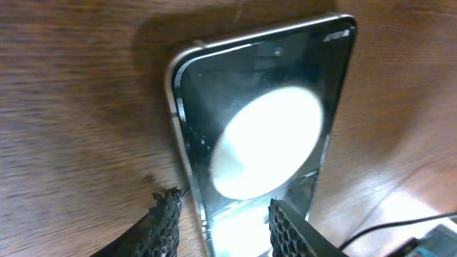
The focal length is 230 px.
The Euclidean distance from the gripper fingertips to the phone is 5 centimeters.
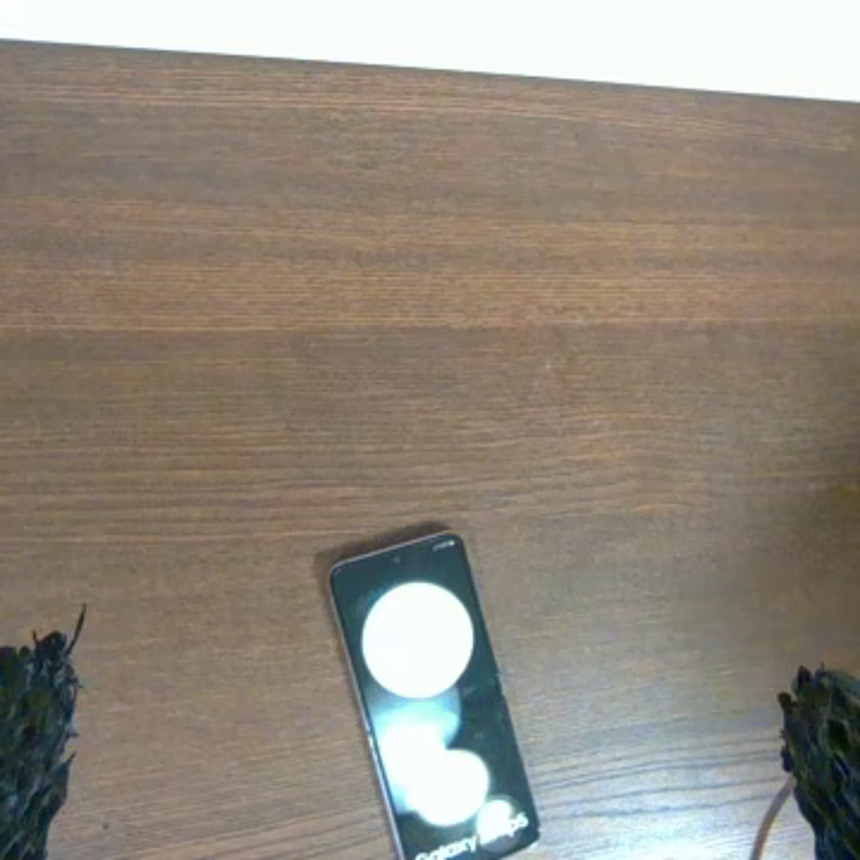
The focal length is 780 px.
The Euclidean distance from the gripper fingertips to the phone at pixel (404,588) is 30 centimeters.
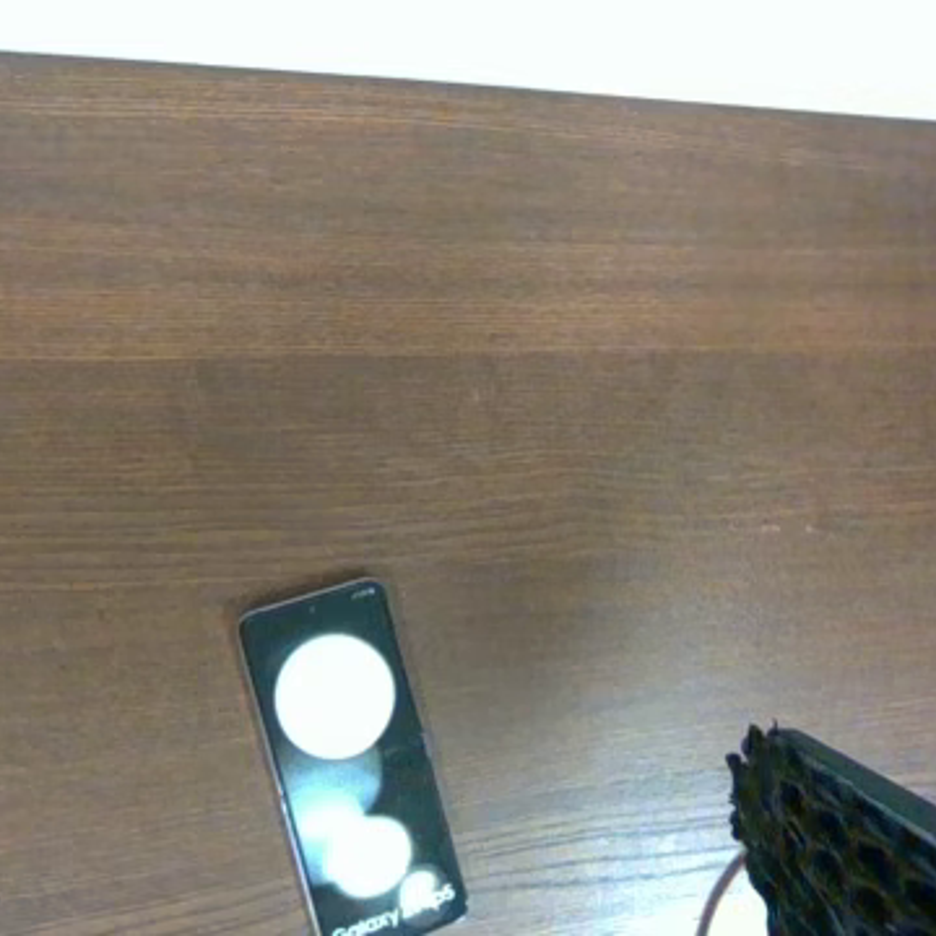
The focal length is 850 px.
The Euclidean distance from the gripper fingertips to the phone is 31 centimeters.
